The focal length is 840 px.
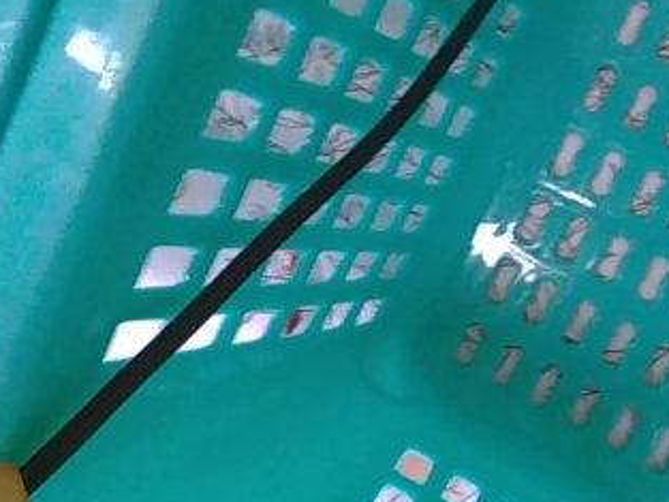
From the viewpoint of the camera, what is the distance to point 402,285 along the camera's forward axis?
0.571 ft

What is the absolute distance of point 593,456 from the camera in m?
0.176

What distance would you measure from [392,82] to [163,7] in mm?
55

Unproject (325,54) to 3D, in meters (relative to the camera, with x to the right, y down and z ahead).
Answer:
(-0.001, -0.027, 0.112)

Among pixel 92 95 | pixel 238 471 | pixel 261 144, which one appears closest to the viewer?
pixel 92 95

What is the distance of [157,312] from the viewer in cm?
11.0

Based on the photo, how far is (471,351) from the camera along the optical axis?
182mm

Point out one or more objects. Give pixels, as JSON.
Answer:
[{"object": "thin black cable", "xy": [398, 118]}]

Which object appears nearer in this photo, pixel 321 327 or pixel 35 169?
pixel 35 169

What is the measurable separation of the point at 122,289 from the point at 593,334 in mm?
108

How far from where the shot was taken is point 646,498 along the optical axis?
6.84 inches

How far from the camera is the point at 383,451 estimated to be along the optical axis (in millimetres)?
169

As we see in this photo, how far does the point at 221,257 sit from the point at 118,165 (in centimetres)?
2.9

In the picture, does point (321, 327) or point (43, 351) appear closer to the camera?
point (43, 351)

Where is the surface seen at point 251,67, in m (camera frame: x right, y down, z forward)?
(-0.010, -0.022, 0.100)

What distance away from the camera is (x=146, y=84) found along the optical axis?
0.087 metres

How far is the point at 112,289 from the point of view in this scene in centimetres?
10.0

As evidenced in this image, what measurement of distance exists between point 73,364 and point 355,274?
65 millimetres
